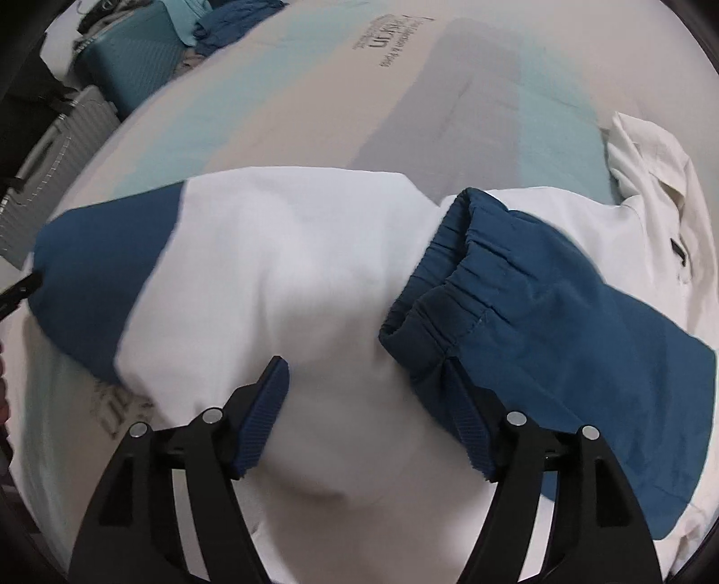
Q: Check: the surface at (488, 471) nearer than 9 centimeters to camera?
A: Yes
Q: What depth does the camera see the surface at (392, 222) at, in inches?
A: 5.5 inches
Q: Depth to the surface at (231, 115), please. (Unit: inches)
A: 9.7 inches
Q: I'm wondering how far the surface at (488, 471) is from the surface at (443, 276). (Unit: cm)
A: 8.6 centimeters
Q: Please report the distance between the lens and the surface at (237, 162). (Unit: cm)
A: 20.8 centimeters
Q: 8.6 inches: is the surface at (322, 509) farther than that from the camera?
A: No
